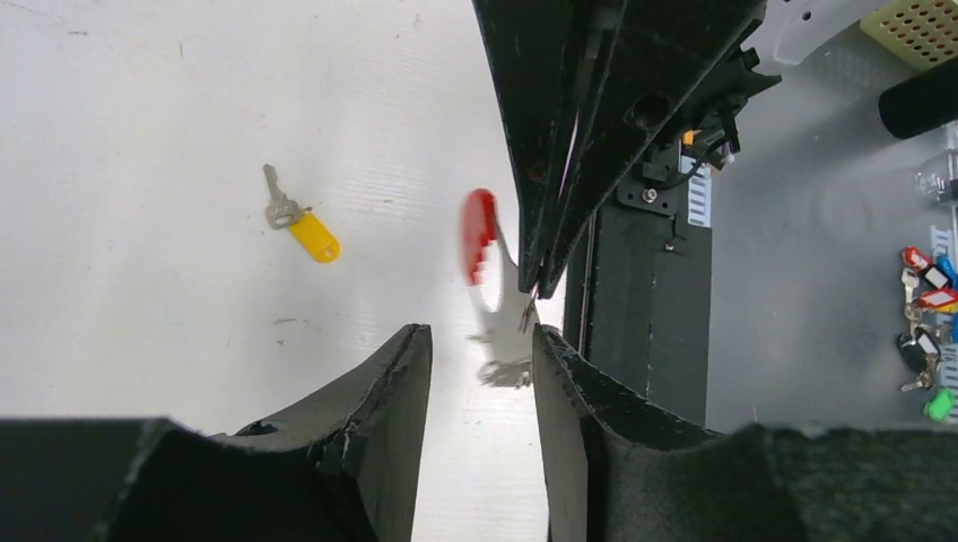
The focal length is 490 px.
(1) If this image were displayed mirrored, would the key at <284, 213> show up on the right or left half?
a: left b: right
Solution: b
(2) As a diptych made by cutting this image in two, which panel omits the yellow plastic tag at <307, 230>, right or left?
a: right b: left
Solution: a
